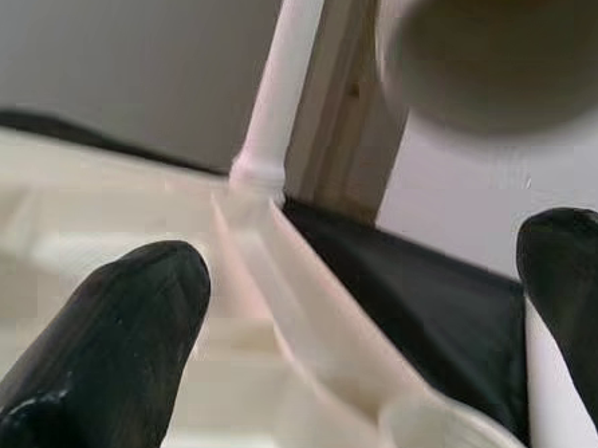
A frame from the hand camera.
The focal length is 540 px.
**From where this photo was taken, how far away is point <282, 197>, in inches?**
19.9 inches

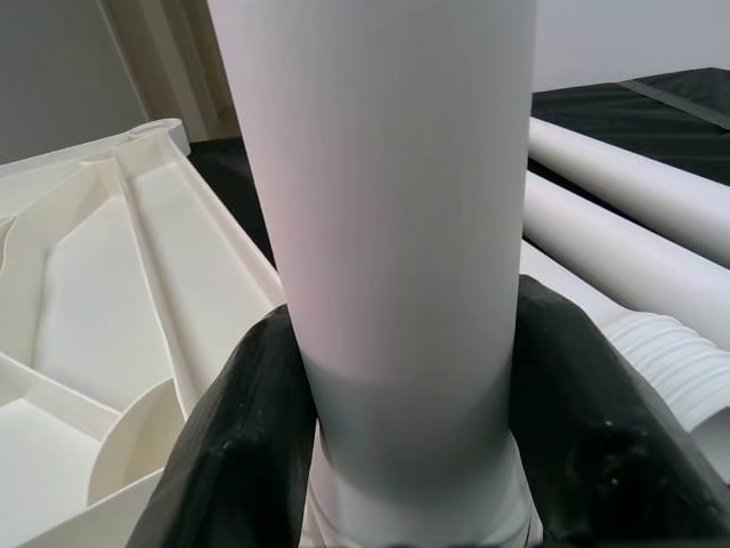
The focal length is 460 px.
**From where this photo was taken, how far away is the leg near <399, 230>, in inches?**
2.2 inches

